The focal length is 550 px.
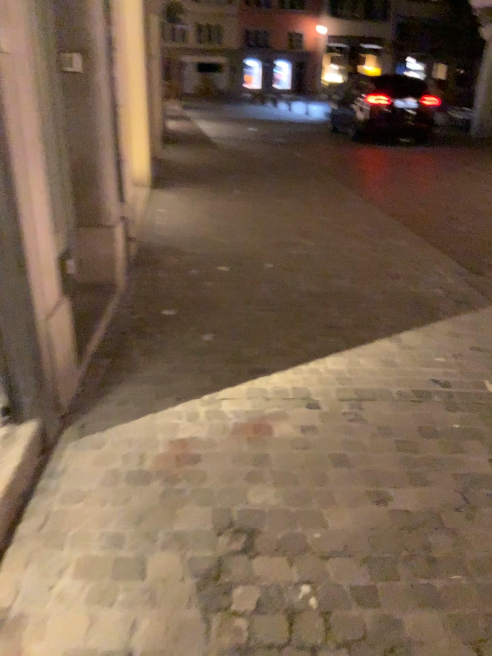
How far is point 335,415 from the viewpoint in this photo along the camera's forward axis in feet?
7.97

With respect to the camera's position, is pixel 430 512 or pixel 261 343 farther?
pixel 261 343

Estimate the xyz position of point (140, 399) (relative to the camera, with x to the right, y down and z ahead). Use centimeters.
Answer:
(-47, 36, 249)

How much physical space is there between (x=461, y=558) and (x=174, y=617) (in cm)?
90

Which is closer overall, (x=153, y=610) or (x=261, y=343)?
(x=153, y=610)

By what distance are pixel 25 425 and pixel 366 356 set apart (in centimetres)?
177

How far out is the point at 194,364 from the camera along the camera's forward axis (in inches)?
111

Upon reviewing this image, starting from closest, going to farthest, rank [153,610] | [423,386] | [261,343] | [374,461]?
[153,610] < [374,461] < [423,386] < [261,343]

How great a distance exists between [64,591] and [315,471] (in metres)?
0.96

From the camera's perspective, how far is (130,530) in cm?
176

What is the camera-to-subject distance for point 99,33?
123 inches

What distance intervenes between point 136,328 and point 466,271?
2.78 metres

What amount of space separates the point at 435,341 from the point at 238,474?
170 cm

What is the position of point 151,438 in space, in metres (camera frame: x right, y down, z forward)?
(-0.38, 0.48, 2.22)

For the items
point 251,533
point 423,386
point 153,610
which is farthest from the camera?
point 423,386

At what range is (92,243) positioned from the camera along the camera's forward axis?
352 centimetres

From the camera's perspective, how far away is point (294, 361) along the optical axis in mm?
2893

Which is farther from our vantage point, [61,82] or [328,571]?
[61,82]

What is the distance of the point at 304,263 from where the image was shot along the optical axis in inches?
177

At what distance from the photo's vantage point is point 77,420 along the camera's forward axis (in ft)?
7.59

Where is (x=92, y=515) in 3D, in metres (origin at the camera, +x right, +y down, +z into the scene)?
(-0.50, 0.64, 1.81)

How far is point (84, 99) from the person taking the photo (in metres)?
3.20

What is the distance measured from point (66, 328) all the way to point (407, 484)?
61.6 inches
